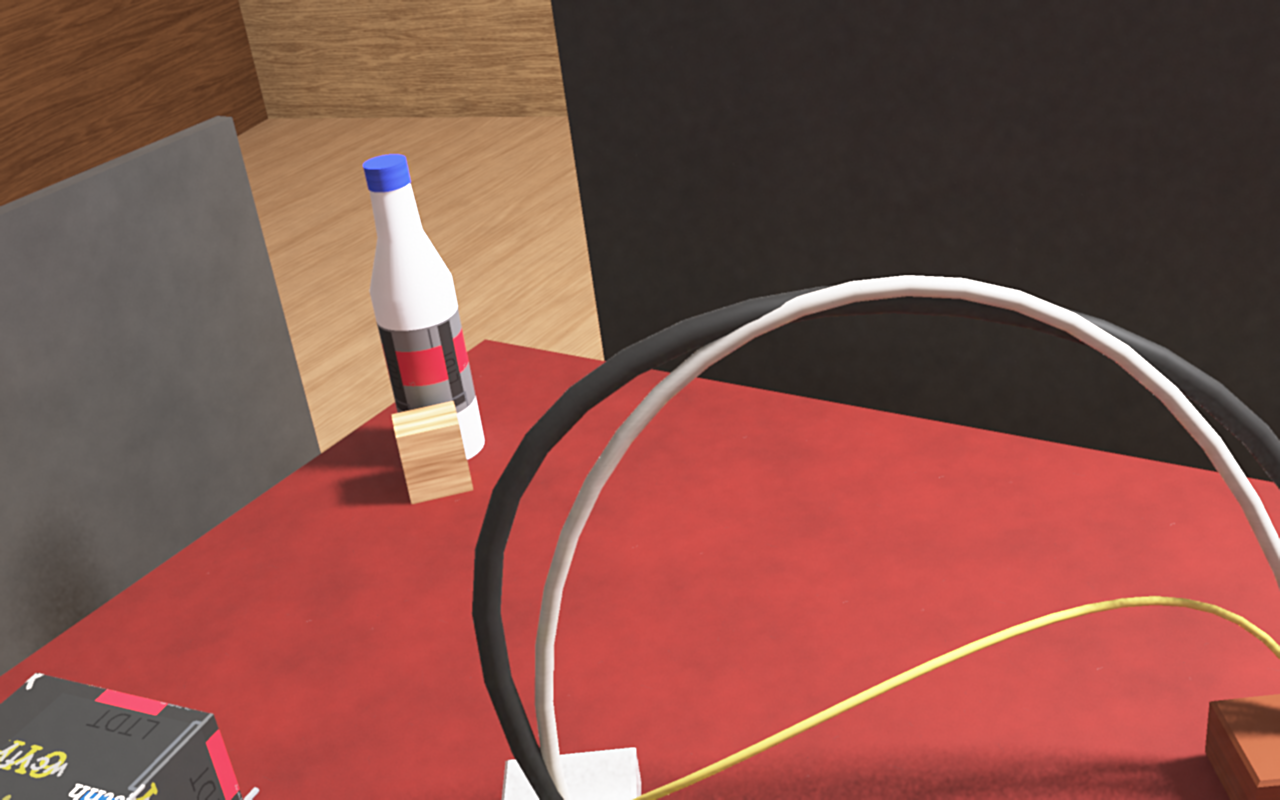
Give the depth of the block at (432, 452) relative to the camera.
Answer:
999 mm
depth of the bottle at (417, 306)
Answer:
995 mm
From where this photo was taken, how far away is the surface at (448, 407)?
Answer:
1018 mm
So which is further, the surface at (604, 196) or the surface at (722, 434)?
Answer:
the surface at (604, 196)
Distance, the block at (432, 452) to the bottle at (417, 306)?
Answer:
104 mm
